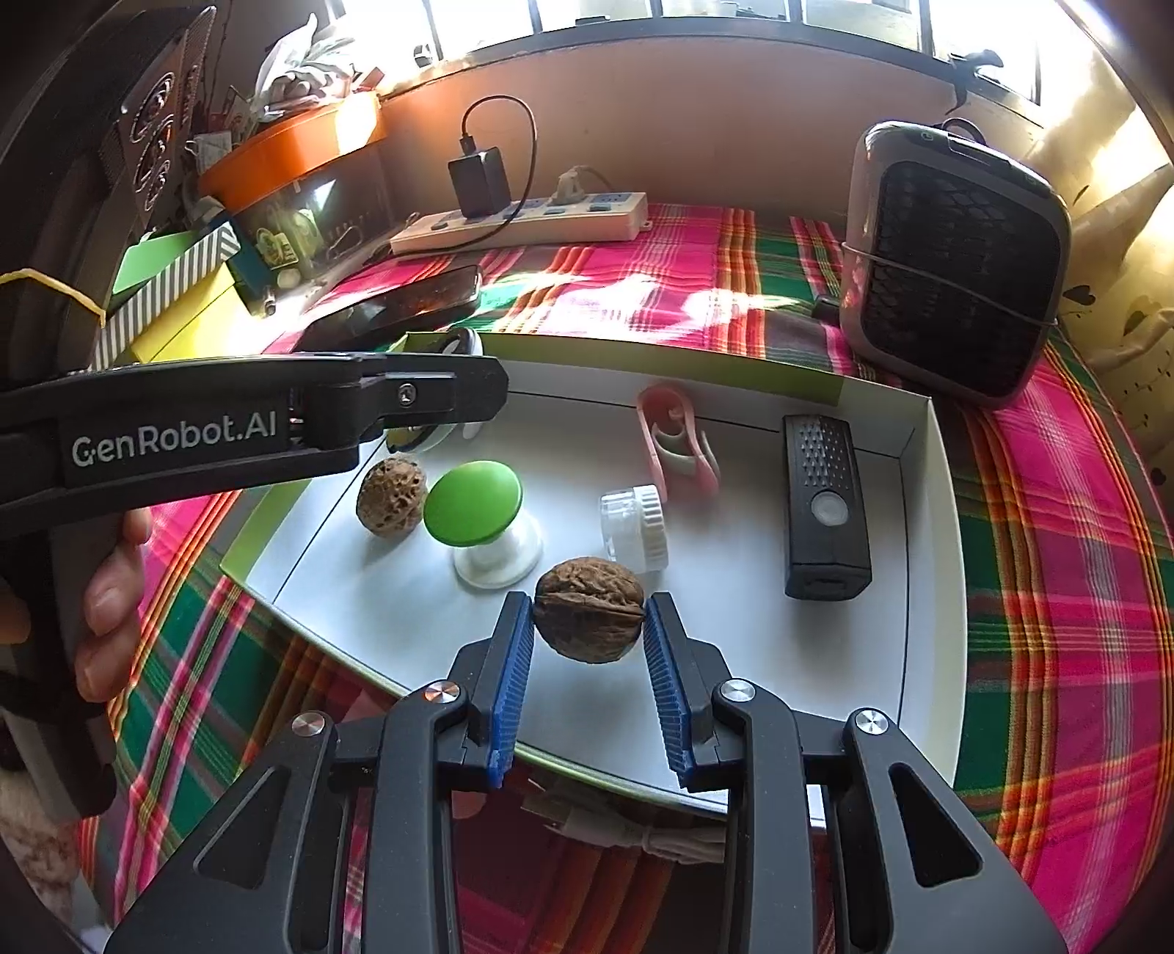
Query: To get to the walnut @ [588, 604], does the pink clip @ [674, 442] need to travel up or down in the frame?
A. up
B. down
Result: B. down
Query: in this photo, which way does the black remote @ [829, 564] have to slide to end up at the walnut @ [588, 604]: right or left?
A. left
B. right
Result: A. left
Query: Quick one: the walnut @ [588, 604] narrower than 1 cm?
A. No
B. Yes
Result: A. No
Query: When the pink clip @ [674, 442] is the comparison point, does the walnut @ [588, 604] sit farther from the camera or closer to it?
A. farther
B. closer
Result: B. closer
